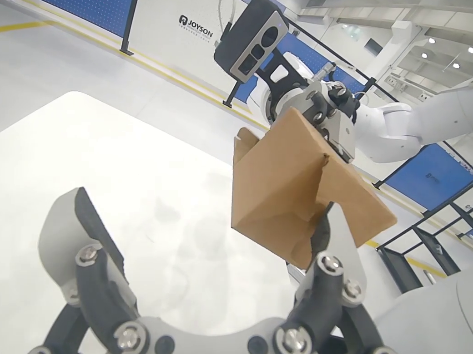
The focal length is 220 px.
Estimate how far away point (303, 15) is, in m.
4.968
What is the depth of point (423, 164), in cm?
310.4
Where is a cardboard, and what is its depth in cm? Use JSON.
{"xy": [289, 174], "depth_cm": 13.2}
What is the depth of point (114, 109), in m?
0.554
